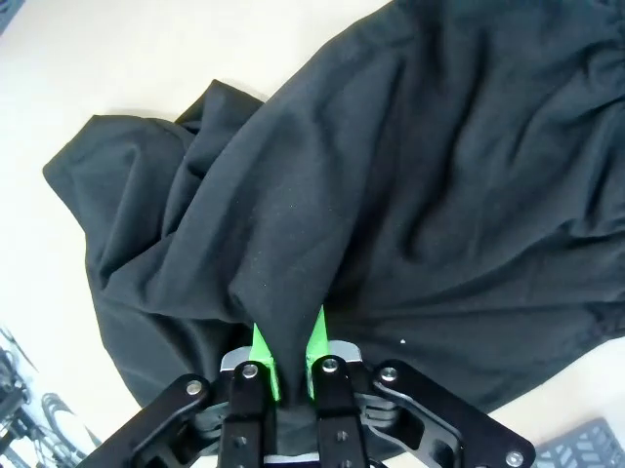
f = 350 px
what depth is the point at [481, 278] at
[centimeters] ~14.1 centimeters
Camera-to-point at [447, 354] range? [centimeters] ~15.6 centimeters
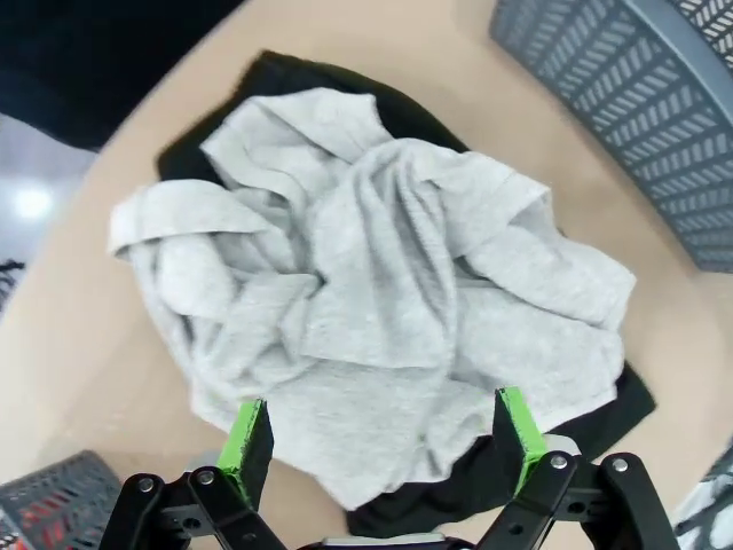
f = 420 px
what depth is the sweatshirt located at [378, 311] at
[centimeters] ~19.8 centimeters
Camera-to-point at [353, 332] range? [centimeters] ~19.7 centimeters
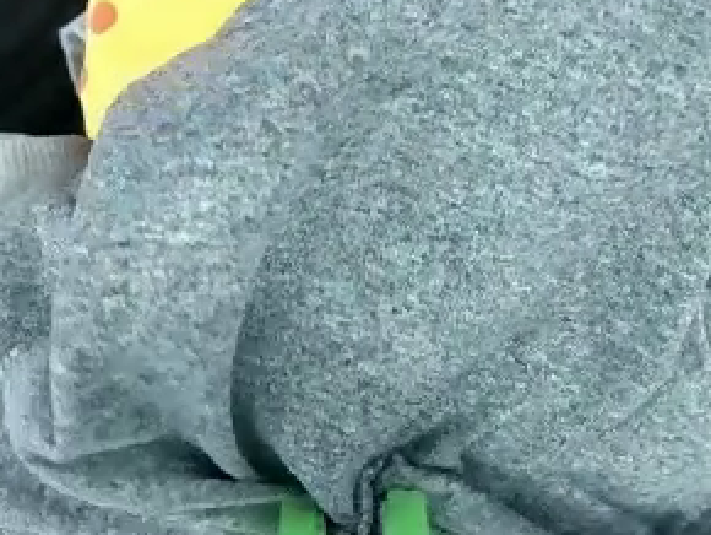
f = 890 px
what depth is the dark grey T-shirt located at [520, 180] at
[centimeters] ~11.9 centimeters
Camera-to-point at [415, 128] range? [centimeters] ~11.7 centimeters
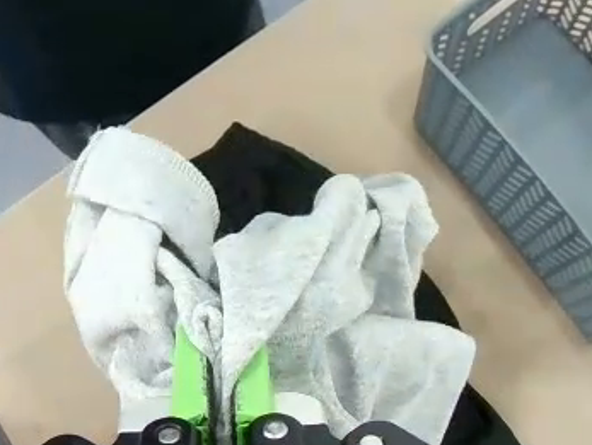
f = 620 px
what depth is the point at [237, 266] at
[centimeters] ~14.9 centimeters
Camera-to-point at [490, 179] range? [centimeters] ~49.4 centimeters
